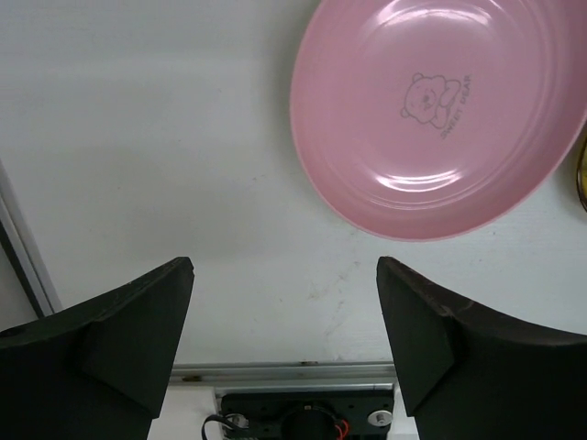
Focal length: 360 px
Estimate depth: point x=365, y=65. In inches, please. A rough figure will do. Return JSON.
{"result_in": 9}
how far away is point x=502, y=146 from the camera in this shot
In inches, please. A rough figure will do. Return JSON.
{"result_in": 10}
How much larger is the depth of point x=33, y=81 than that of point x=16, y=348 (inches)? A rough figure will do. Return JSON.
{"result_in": 8}
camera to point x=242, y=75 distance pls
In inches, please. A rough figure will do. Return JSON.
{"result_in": 10}
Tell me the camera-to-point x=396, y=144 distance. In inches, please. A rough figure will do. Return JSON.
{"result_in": 11}
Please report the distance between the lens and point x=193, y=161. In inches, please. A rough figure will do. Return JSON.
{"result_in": 11}
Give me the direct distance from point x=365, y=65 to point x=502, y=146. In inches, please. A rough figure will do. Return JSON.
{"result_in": 5}
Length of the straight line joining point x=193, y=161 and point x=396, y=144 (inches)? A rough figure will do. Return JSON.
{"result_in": 6}
